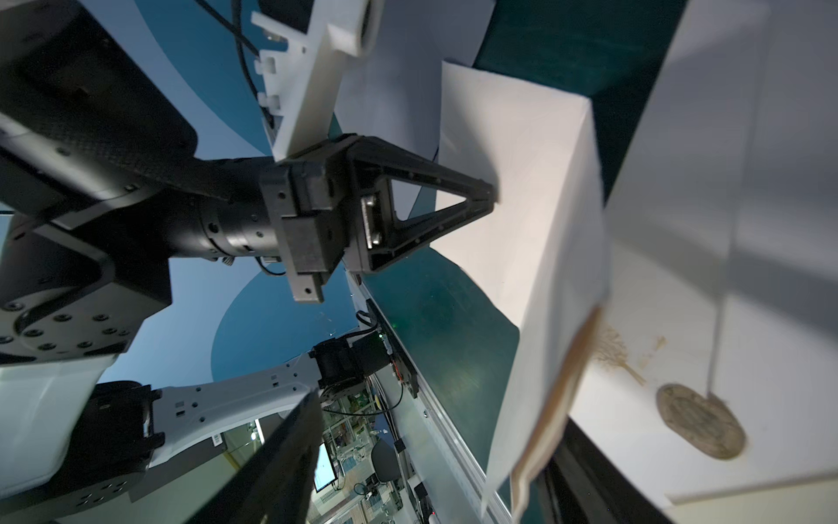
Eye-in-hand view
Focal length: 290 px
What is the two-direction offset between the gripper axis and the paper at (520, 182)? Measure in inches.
1.9 in to the right, 1.9 in up

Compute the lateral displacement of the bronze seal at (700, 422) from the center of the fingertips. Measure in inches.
4.0 in to the right

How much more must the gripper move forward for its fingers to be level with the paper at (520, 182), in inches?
3.2 in

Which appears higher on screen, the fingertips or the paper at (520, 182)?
the paper at (520, 182)

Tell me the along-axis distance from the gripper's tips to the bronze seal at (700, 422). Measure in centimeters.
0.6 cm

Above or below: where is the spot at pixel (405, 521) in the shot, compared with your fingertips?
below

